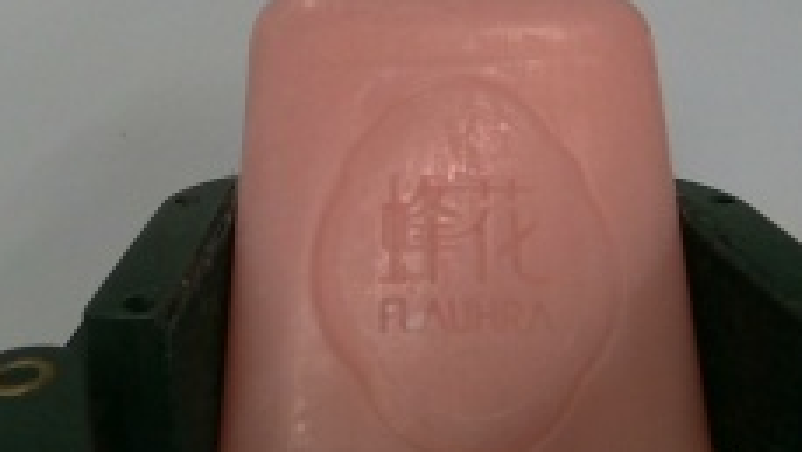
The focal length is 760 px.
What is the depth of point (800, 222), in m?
0.162
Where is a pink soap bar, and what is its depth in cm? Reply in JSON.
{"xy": [464, 443], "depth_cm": 7.1}
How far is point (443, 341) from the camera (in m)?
0.074
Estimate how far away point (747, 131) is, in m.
0.171
